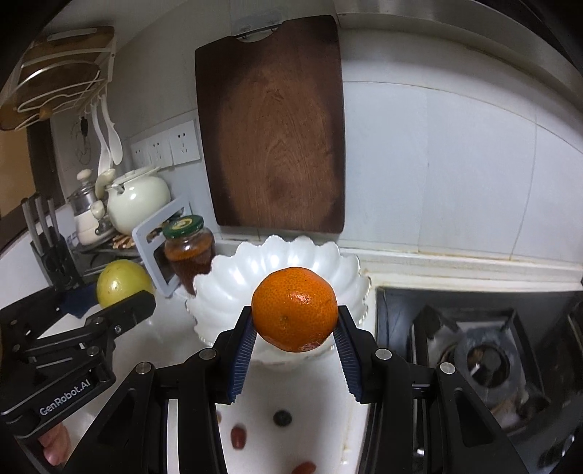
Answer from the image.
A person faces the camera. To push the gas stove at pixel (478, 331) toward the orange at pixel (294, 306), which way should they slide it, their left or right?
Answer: Right
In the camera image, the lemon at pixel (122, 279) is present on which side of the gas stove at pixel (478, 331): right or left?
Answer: Left
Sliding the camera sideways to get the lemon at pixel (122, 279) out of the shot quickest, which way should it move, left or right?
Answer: Right
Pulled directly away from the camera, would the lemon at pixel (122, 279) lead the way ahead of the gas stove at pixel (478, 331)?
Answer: No
